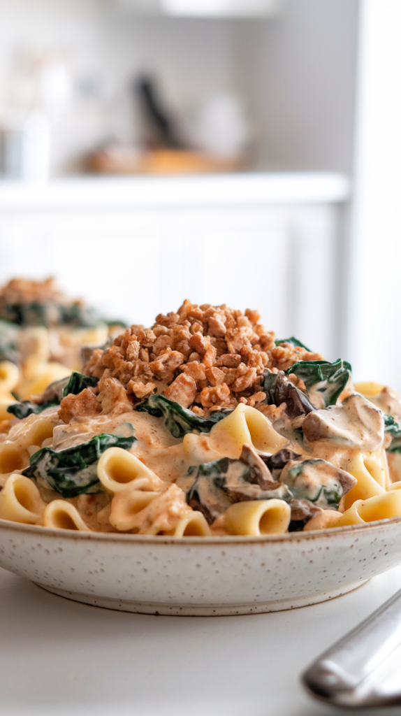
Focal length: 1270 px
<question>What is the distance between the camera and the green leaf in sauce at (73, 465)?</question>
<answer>roughly 55.0 centimetres</answer>
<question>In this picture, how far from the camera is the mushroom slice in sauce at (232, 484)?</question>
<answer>roughly 53.7 centimetres</answer>
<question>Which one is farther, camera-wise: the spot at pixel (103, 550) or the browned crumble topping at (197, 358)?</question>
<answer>the browned crumble topping at (197, 358)</answer>
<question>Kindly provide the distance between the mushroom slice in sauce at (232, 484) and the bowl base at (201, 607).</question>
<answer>roughly 5.4 centimetres</answer>
